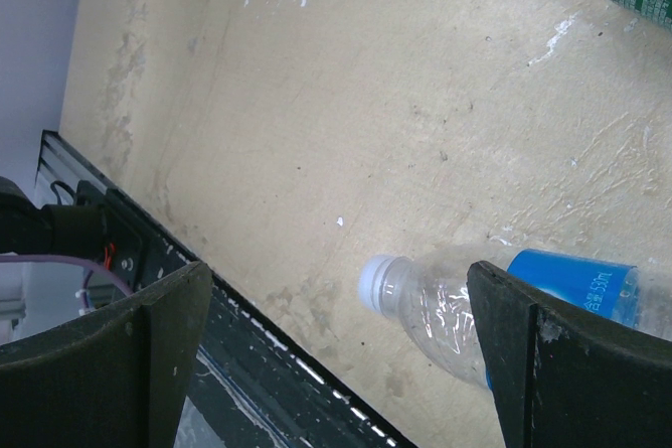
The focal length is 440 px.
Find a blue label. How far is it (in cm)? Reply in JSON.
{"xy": [578, 280], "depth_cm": 15.6}
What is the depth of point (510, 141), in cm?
21.9
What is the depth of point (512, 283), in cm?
11.7
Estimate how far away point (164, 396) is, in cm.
11.1
